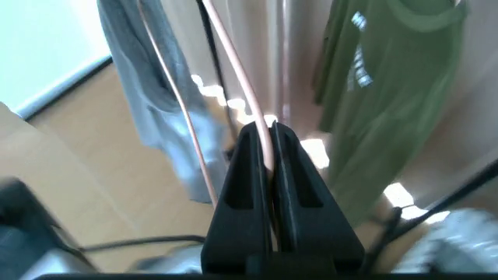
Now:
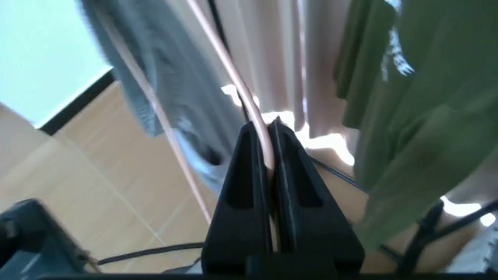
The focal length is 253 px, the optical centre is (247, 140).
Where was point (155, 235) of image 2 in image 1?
[133, 227]
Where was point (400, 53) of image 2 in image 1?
[363, 66]
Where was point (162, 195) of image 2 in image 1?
[143, 188]
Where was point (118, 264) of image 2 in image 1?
[94, 254]
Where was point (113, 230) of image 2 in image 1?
[91, 220]
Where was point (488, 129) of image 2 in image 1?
[410, 133]
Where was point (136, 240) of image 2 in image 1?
[114, 231]
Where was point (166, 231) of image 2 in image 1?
[145, 223]
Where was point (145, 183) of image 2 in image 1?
[127, 175]
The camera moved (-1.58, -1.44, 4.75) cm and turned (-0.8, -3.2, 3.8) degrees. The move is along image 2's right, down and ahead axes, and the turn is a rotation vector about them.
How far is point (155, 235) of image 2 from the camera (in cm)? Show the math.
Same point in image 1: (133, 227)
Lens distortion: small
With the camera's turn undone = (133, 227) rotated by (0.8, 3.2, -3.8) degrees = (156, 228)
Disparity in y = 228 − 235 = -7 px, too small to triangulate
Depth by eye ≈ 111.9 cm
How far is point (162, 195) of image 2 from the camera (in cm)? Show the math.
Same point in image 1: (143, 188)
Lens distortion: small
With the camera's turn undone = (143, 188) rotated by (0.8, 3.2, -3.8) degrees = (163, 190)
Disparity in y = 190 − 195 = -5 px, too small to triangulate
Depth by eye ≈ 121.2 cm
